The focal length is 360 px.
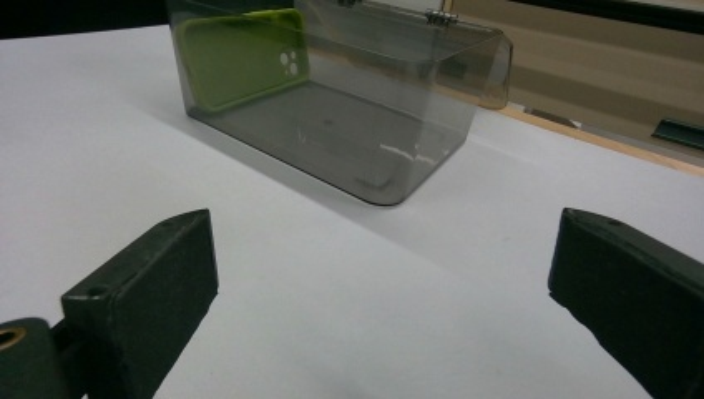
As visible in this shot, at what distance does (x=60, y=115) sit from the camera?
0.989ft

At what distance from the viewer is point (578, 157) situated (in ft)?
1.129

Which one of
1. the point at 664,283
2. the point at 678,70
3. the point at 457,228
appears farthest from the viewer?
the point at 678,70

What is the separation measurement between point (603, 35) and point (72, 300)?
1.469 metres

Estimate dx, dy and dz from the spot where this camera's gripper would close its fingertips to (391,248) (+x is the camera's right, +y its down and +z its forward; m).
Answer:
(0.015, 0.023, 0.103)

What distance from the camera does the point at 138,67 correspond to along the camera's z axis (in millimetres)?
411

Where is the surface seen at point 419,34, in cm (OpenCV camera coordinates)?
(6.5, -15.7, 34.3)

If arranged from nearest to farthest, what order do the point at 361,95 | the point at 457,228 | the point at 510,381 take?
1. the point at 510,381
2. the point at 361,95
3. the point at 457,228

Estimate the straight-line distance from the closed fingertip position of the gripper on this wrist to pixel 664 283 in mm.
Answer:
68

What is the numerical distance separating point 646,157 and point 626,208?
17.6cm

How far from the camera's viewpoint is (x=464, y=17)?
1350mm

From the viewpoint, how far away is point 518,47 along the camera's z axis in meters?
1.297

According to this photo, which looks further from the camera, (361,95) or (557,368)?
(361,95)

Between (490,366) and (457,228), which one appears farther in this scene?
(457,228)

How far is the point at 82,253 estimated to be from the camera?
187 mm

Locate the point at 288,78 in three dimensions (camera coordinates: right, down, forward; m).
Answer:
(-0.042, -0.079, 0.236)

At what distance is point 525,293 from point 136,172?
0.853ft

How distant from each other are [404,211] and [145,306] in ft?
0.645

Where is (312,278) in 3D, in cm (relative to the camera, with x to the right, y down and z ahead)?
(-2.0, 4.2, 19.1)

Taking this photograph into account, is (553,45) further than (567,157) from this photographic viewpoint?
Yes

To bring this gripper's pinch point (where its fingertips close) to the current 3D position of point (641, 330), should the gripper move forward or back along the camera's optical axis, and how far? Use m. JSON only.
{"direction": "back", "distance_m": 0.041}

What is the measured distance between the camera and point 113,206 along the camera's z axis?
21.8 centimetres

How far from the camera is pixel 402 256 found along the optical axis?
0.693 ft

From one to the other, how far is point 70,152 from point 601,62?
4.712 feet

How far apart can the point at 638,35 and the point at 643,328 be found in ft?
4.587

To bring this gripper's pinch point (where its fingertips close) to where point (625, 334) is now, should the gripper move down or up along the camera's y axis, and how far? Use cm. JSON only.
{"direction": "down", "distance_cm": 2.2}

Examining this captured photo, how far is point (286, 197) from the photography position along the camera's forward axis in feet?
0.805
